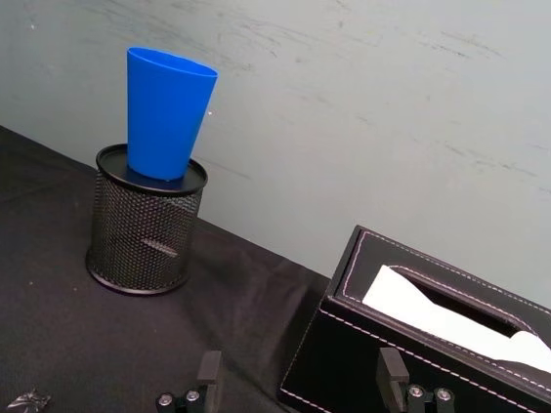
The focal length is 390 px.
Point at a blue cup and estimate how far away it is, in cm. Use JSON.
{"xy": [170, 87], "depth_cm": 24.9}
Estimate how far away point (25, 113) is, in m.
0.848
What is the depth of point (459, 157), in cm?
61.5
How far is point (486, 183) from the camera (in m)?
0.617
